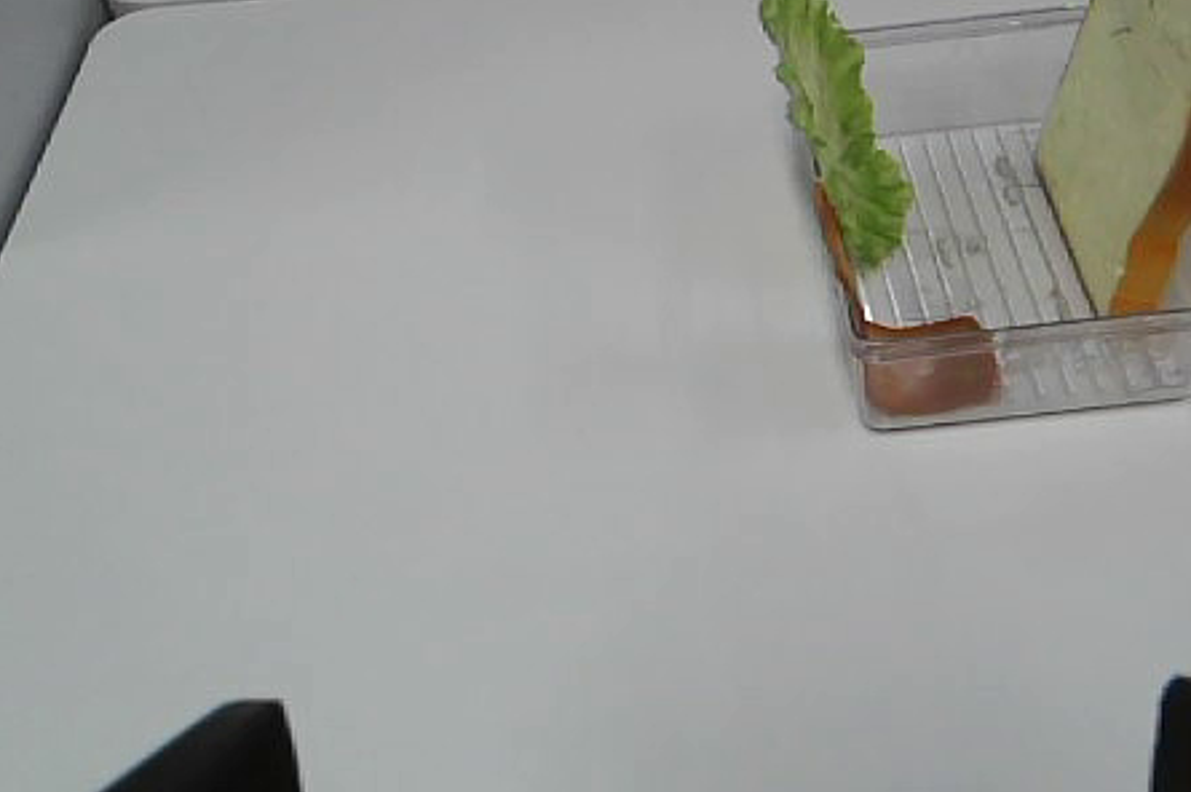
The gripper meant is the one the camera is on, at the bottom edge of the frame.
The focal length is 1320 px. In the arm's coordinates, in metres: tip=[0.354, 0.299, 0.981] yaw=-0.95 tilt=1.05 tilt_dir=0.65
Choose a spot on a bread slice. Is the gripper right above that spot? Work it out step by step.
Bread slice: at (1138, 132)
Where the gripper would land: below the image
Error right in the image ~ 0.147 m
Error up in the image ~ 0.328 m
Image right, in the arm's axes = (cos(yaw), sin(yaw)) = (cos(-0.95), sin(-0.95)) = (0.582, -0.813)
Image up, in the arm's axes = (-sin(yaw), cos(yaw)) = (0.813, 0.582)
Move = error right * image right + error up * image up = 0.147 * (0.582, -0.813) + 0.328 * (0.813, 0.582) = (0.352, 0.071) m
New position = tip + move = (0.354, 0.299) + (0.352, 0.071) = (0.706, 0.370) m
Distance to move = sqrt(0.352**2 + 0.071**2) = 0.359 m
Lined up (within 0.02 m)? 0.359 >= 0.02, so no
